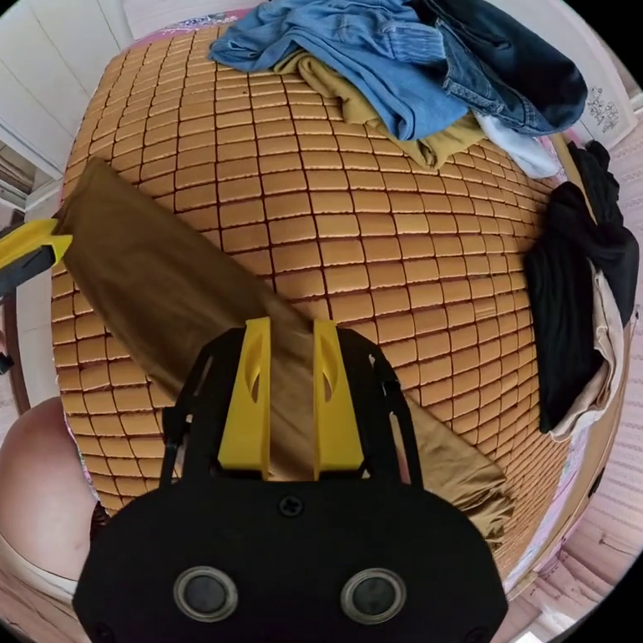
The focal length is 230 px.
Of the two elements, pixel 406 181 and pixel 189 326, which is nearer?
pixel 189 326

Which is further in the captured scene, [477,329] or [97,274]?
[477,329]

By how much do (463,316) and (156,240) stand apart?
246 millimetres

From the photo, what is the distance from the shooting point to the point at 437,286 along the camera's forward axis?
0.176 metres

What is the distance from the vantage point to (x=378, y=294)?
0.169 m

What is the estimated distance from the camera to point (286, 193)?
0.523 feet

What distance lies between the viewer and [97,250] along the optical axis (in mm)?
121

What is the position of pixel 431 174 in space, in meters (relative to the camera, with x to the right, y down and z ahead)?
(0.106, -0.135, 0.184)

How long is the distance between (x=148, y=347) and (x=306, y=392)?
0.367 feet

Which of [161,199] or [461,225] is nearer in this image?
[161,199]

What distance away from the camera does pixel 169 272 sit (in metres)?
0.134

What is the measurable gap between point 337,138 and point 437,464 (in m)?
0.291

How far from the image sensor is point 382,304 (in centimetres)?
16.9

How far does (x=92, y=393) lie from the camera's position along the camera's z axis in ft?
0.411

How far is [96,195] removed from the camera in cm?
11.9

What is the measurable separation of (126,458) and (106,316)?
115 mm

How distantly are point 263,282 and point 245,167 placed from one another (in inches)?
3.94

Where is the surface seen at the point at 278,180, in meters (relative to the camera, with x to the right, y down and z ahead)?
(-0.030, -0.108, 0.159)

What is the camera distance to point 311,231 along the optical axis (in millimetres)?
162

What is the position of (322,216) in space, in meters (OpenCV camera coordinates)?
(0.002, -0.076, 0.162)

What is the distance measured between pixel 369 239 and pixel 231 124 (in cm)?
15.6
